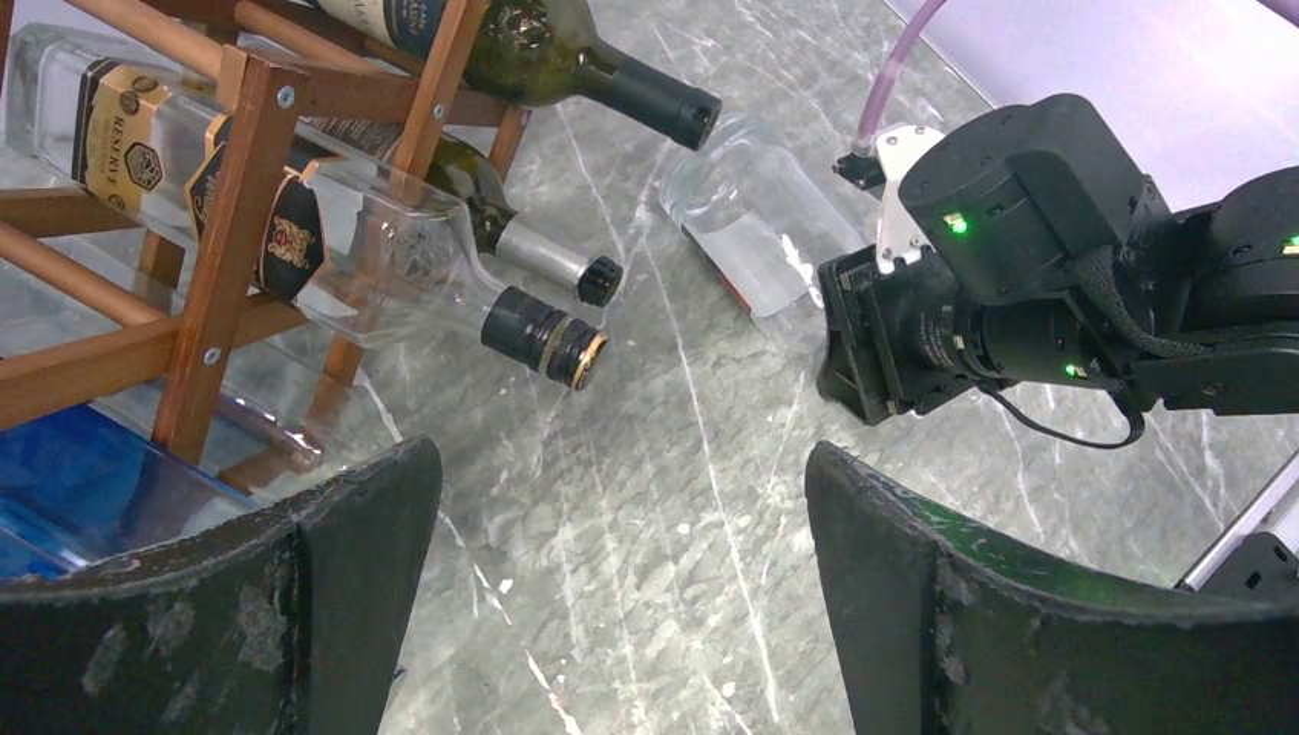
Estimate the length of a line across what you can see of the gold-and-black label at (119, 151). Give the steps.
True size ≈ 6.0 cm
Edge pixels: (115, 207), (126, 64)
Apparent size = √((126 - 115)² + (207 - 64)²) = 143 px
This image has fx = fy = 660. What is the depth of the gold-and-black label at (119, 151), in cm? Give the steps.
Distance = focal length × true size / apparent size = 660 × 6.0 / 143 = 27.7 cm
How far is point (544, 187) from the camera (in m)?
0.50
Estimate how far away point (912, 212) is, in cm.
26.8
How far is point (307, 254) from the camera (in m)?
0.27
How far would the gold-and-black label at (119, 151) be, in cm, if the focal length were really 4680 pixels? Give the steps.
Distance = focal length × true size / apparent size = 4680 × 6.0 / 143 = 196.4 cm
